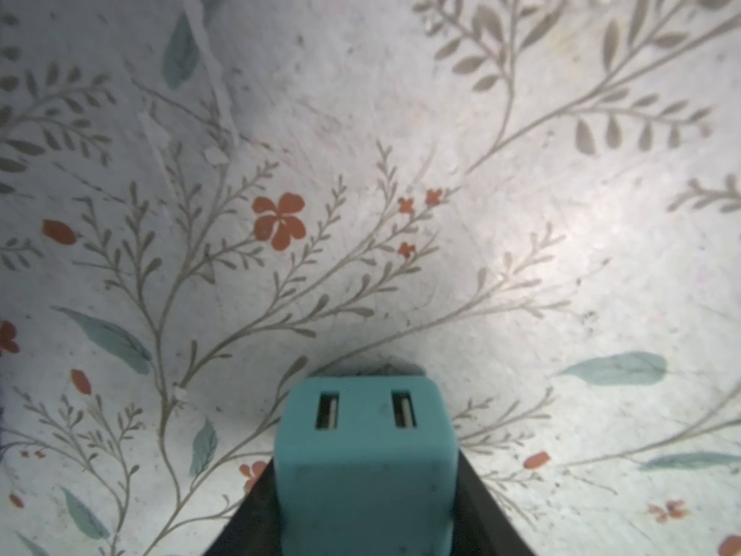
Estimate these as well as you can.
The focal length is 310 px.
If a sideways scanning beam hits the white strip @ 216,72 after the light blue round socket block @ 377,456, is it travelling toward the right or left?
left
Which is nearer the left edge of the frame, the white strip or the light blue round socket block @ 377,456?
the white strip
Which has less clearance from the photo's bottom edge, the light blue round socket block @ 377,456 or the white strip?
the light blue round socket block
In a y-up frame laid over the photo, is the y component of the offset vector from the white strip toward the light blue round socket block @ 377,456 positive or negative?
negative
